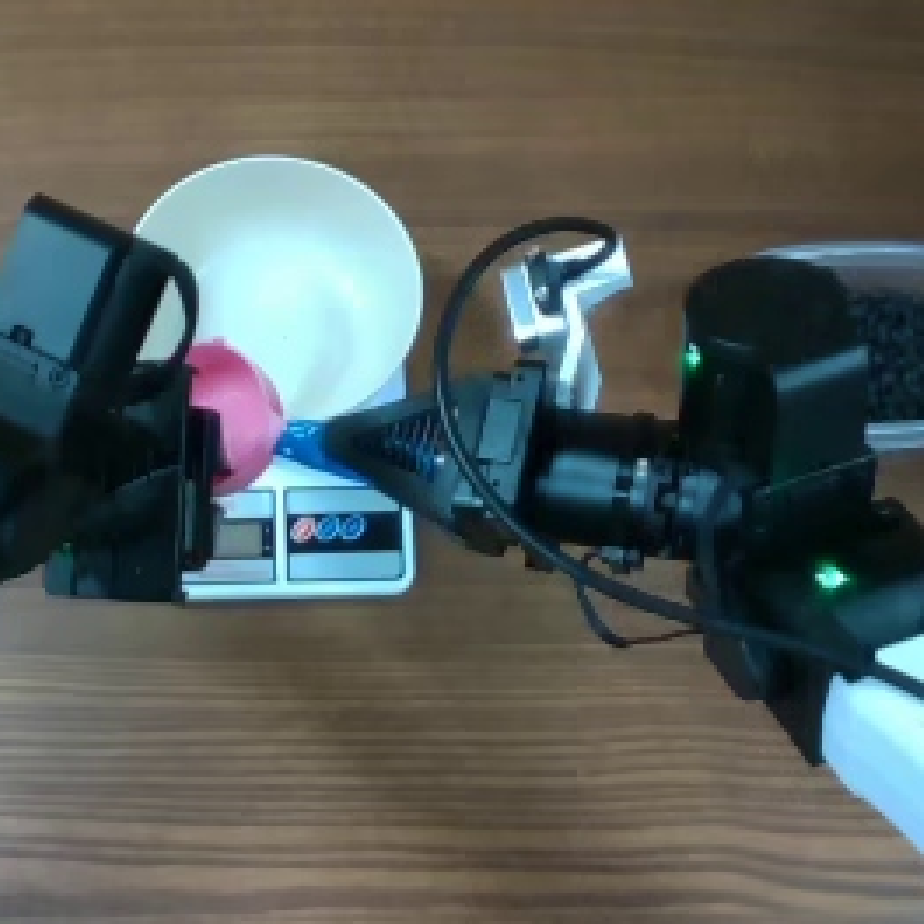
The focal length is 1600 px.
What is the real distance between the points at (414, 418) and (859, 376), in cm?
19.4
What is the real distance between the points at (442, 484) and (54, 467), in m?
0.20
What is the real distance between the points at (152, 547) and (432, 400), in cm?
13.6
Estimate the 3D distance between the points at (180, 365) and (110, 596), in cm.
10.1
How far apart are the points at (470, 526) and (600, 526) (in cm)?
5.2
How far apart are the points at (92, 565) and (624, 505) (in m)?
0.22
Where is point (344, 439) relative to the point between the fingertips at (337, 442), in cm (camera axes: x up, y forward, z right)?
0.1, -0.9, 0.3
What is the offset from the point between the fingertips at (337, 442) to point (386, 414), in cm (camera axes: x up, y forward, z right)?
1.1, -1.6, 2.0
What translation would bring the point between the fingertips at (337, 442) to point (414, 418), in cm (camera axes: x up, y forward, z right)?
0.9, -2.5, 3.2
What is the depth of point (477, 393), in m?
0.67
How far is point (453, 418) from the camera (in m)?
0.70
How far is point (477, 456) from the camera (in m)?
0.66
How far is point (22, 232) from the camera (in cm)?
54.3
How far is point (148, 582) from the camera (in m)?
0.66
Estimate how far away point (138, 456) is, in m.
0.63
